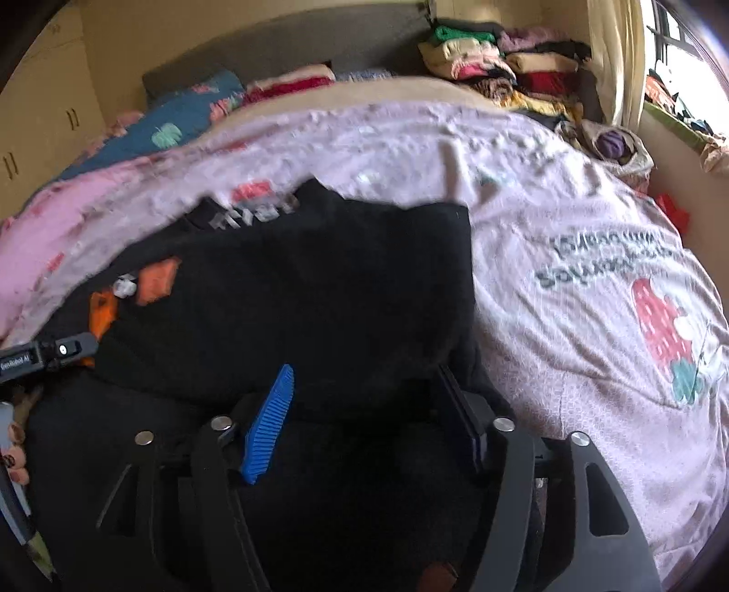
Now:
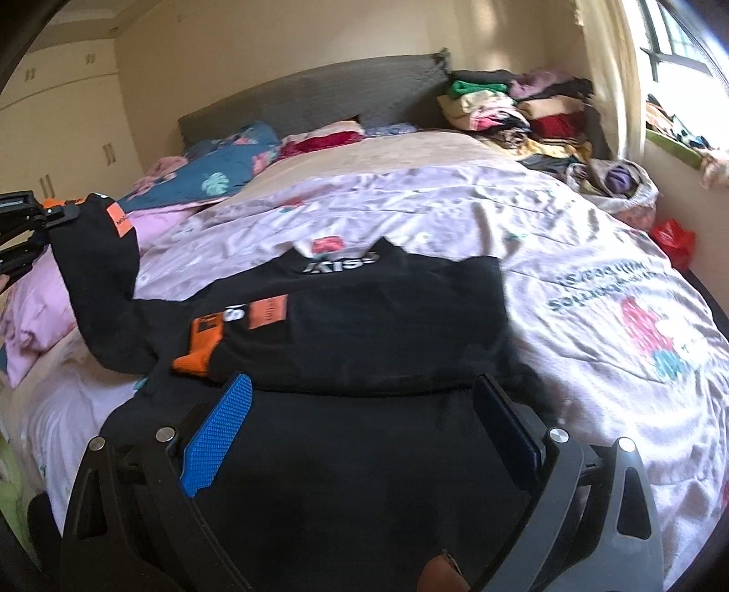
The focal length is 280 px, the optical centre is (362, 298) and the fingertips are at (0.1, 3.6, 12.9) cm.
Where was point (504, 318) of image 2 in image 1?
[467, 297]
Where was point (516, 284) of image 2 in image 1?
[491, 243]
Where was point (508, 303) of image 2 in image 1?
[477, 272]
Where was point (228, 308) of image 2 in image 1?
[118, 278]
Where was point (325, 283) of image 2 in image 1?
[223, 241]
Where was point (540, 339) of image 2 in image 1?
[522, 336]
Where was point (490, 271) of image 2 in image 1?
[451, 221]
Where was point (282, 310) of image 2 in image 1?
[169, 281]
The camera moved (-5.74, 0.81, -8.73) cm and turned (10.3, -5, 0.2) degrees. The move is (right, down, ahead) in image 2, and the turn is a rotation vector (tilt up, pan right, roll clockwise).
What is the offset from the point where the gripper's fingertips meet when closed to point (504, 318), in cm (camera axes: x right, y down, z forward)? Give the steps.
Match in image 1: (467, 297)
Lens distortion: small
With the camera's turn undone = (467, 297) rotated by (-10.3, 5, -0.2) degrees = (498, 348)
Disparity in y = 348 - 318 = 30 px
Pixels from centre = 348 - 298 = 50 px
Depth = (focal length * move down - pixels from centre * move ahead) / disparity = (280 * 0.81 - 50 * (-8.73)) / 30 = (226.8 - (-436.5)) / 30 = 663.3 / 30 = 22.1 cm
Right of the camera: about 12.3 cm
Down from the camera: about 1.7 cm
From the fingertips = (right, down, depth) - fingertips = (12.3, 1.7, 22.1) - (0.1, 3.6, 12.9) = (12.2, -1.9, 9.2) cm
Would closing now pinch that exact spot? no
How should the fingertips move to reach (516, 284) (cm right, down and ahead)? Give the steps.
Match in image 1: (491, 243)
Lens distortion: too large to triangulate
Depth: about 28.0 cm
Right of the camera: about 17.3 cm
Down from the camera: about -1.6 cm
From the fingertips = (right, down, depth) - fingertips = (17.3, -1.6, 28.0) - (0.1, 3.6, 12.9) = (17.2, -5.2, 15.1) cm
Would closing now pinch that exact spot? no
